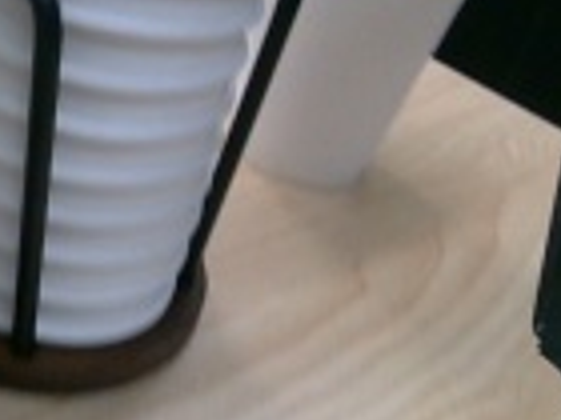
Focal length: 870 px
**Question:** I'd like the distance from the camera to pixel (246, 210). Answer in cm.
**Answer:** About 35.3 centimetres.

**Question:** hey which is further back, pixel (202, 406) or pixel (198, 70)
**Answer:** Pixel (202, 406).

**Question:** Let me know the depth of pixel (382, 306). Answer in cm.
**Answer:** About 32.9 centimetres.

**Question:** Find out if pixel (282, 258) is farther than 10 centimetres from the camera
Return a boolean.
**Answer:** True

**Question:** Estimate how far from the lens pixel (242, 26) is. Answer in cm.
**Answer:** About 21.6 centimetres.

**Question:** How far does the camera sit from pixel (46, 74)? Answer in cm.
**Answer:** About 18.9 centimetres.

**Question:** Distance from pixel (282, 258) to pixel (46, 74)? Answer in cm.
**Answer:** About 16.1 centimetres.

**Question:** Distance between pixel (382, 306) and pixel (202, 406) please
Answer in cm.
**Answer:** About 9.1 centimetres.

